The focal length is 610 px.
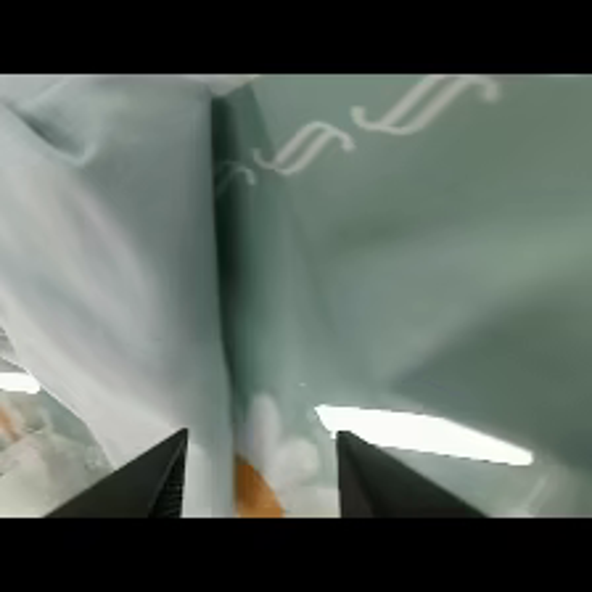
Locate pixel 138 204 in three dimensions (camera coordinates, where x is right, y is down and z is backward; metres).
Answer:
(-0.037, -0.039, -0.190)

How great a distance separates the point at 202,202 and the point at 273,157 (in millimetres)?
33

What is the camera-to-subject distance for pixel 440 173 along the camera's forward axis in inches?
5.13

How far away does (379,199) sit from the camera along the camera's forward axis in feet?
0.475

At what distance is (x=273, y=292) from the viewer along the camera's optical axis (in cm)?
18.8

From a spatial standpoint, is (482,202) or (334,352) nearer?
(482,202)

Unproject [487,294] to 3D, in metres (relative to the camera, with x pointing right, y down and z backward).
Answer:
(0.051, -0.008, -0.134)

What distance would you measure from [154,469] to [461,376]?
3.21 inches

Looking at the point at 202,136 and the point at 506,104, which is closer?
the point at 506,104

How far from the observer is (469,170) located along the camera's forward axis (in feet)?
0.412

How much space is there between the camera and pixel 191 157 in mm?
181

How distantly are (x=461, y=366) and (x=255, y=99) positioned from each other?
87mm

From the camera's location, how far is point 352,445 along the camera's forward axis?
0.586 feet

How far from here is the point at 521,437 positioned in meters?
0.145

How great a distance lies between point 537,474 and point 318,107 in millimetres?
103

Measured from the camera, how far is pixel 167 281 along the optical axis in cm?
19.9

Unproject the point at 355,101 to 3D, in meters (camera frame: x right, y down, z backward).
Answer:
(0.023, -0.052, -0.139)

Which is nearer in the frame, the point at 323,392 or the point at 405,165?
the point at 405,165

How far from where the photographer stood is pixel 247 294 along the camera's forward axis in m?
0.198
